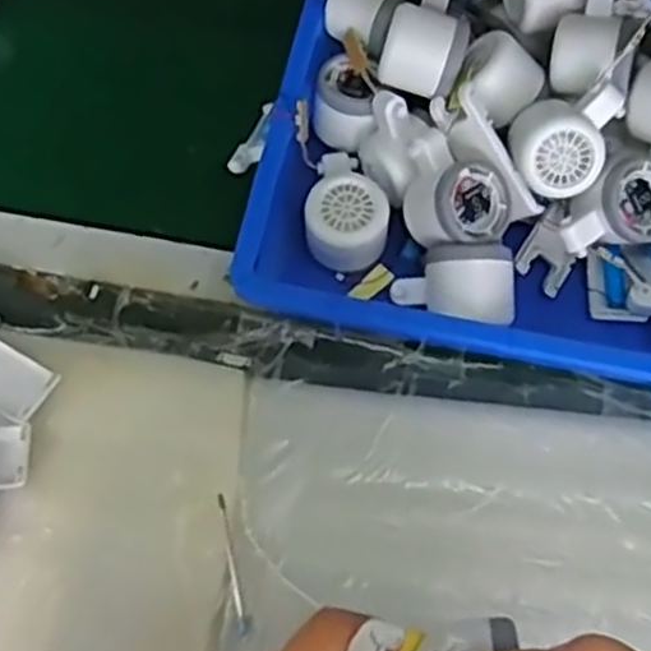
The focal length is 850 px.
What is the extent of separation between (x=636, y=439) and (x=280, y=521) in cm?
24.2

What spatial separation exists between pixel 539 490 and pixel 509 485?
0.063ft

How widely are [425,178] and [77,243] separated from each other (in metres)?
0.26

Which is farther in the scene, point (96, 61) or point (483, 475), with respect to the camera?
point (96, 61)

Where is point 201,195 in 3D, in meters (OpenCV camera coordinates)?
(-0.122, -0.129, 0.848)

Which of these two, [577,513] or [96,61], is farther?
[96,61]

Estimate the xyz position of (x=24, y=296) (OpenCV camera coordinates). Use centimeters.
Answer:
(-21.1, -2.2, 61.9)

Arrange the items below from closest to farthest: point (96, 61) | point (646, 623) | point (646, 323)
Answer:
1. point (646, 623)
2. point (646, 323)
3. point (96, 61)

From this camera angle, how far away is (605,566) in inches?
21.25

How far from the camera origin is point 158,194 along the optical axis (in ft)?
2.77

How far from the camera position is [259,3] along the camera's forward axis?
2.596 feet

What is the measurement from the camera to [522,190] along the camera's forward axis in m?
0.57

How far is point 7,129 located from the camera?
2.574ft

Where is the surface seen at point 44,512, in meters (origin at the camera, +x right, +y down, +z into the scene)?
(-0.174, 0.115, 0.556)

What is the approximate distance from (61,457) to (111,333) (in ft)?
0.29

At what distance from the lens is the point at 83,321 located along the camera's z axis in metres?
0.61

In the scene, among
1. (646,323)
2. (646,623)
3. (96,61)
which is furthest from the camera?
(96,61)

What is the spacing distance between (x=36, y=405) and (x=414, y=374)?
0.819 feet

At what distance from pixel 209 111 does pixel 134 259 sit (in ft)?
0.86

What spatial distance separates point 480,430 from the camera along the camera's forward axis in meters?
0.58

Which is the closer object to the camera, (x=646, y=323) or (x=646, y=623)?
(x=646, y=623)

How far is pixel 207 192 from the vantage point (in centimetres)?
84.8

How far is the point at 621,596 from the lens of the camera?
53.4 cm
